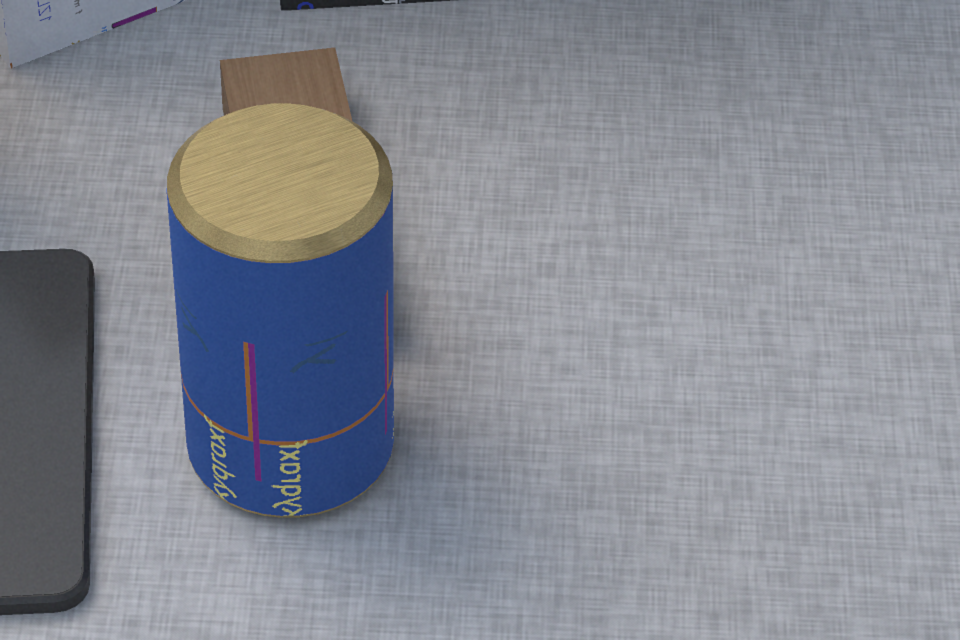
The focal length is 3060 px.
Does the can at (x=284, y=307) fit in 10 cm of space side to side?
Yes
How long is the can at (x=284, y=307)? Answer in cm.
It comes to about 13.3 cm.
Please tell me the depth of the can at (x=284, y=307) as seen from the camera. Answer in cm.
Estimated at 88.5 cm.
